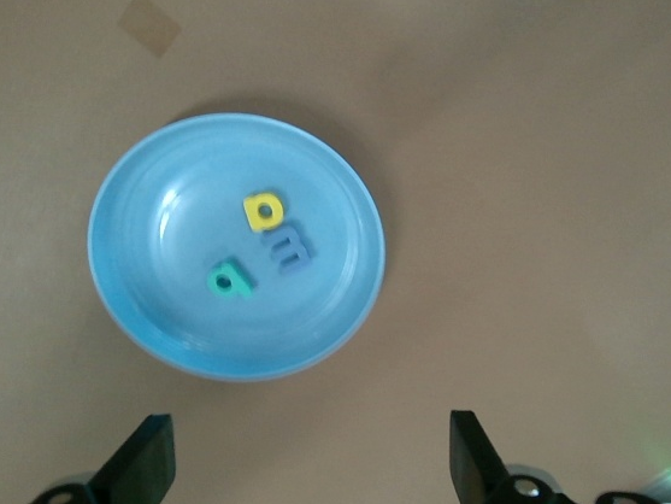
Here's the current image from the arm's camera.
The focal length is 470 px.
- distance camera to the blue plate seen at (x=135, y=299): 335 millimeters
